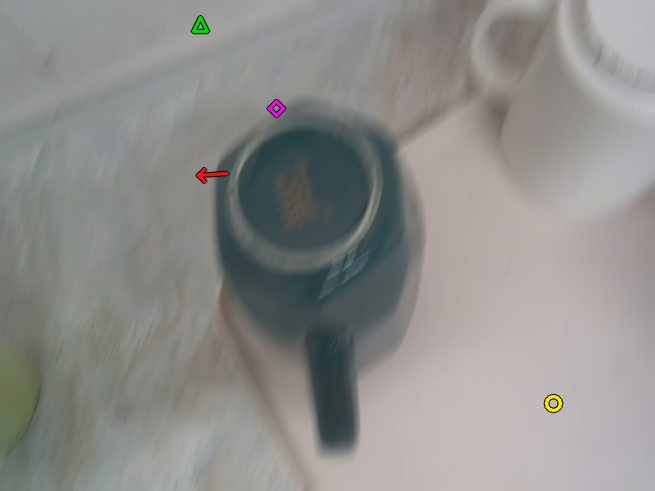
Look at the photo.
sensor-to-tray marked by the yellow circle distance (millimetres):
196
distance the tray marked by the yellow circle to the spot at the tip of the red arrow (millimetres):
236
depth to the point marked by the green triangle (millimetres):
310
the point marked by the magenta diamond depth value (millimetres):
280
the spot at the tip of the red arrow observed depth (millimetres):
270
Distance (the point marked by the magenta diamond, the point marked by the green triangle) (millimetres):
87
